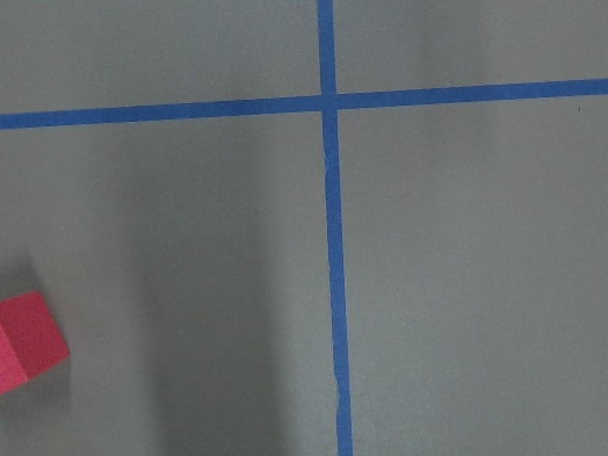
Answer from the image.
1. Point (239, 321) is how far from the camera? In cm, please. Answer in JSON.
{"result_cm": 36.4}
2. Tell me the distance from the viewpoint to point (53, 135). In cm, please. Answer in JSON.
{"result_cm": 36.3}
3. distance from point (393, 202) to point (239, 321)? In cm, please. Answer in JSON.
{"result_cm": 13.1}
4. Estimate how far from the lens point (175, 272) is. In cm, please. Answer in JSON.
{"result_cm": 36.4}
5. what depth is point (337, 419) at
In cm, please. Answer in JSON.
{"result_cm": 36.4}
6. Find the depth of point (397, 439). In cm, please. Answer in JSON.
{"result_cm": 36.2}
